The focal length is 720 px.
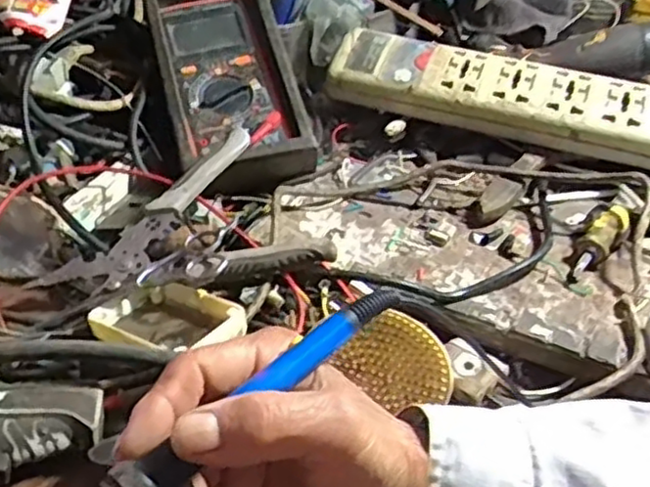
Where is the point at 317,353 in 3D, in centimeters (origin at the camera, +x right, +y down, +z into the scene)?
(-0.3, 4.6, 30.1)

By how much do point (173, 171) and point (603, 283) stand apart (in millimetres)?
343

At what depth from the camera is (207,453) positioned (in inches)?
9.90

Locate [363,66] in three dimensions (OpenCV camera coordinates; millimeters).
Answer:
(36, -163, 659)

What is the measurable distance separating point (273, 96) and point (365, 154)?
10.4 cm

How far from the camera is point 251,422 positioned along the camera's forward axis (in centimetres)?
25.2

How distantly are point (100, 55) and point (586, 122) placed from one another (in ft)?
1.428

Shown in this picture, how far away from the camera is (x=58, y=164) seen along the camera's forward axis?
54.6 centimetres

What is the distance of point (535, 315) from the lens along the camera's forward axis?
0.492 m

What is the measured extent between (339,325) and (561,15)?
2.297 ft

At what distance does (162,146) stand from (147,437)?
37.4cm

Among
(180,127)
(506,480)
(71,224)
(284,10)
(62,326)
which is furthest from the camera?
(284,10)

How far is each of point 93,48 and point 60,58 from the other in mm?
59

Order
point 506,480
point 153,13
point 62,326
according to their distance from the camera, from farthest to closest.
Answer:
point 153,13 > point 62,326 > point 506,480

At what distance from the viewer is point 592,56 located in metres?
0.725

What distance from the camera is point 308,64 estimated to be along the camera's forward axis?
755mm

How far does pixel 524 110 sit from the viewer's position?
62.0 cm

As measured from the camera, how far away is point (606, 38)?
2.371ft

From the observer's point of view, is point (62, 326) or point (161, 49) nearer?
point (62, 326)

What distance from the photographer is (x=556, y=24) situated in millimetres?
836

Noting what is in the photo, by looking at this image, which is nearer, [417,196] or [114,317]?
[114,317]

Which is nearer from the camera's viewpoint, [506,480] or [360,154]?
[506,480]

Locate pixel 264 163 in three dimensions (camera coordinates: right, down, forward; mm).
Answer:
(-49, -65, 586)
